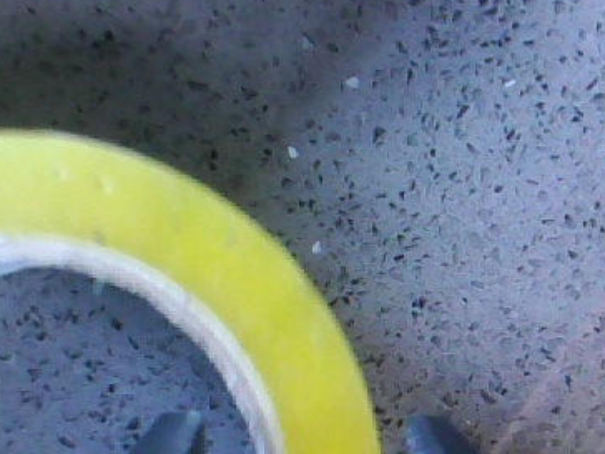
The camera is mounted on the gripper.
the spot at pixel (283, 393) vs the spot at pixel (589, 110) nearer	the spot at pixel (283, 393)
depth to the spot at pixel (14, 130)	16 cm
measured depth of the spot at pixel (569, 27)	18 cm
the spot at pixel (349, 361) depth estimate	12 cm
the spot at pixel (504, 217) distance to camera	18 cm
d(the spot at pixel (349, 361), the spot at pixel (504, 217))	7 cm
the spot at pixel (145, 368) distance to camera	17 cm
